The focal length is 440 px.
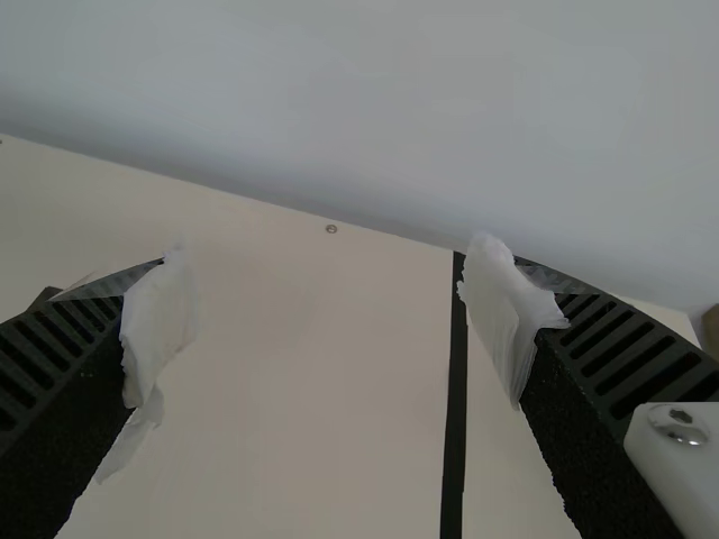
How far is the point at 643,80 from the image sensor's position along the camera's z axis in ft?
1.427

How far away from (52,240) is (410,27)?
0.437m

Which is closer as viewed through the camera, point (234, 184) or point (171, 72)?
point (171, 72)

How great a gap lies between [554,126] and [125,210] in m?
0.501

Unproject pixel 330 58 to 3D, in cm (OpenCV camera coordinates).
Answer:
(-3.2, -22.6, 47.2)

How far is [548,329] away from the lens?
85mm

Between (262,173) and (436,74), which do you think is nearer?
(436,74)

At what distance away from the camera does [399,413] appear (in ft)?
1.369

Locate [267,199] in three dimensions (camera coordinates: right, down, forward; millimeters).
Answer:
(-129, -97, 618)

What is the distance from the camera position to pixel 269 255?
1.685ft

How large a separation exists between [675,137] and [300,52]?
16.32 inches

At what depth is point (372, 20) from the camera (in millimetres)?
437

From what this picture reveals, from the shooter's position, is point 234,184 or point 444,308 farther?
point 234,184

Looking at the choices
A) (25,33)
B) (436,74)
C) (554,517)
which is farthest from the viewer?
(25,33)

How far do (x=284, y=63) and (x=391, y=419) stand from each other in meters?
0.391

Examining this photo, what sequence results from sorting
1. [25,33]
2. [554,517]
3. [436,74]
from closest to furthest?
[554,517]
[436,74]
[25,33]

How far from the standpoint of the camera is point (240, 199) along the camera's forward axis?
566mm

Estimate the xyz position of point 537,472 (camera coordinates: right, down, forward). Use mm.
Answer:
(164, 188, 403)

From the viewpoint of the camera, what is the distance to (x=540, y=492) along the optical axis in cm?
39.3

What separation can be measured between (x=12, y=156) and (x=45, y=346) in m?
0.620

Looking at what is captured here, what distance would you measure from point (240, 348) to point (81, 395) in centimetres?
36.9

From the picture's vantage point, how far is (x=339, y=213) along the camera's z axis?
620 millimetres

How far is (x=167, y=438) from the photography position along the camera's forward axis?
0.365 metres
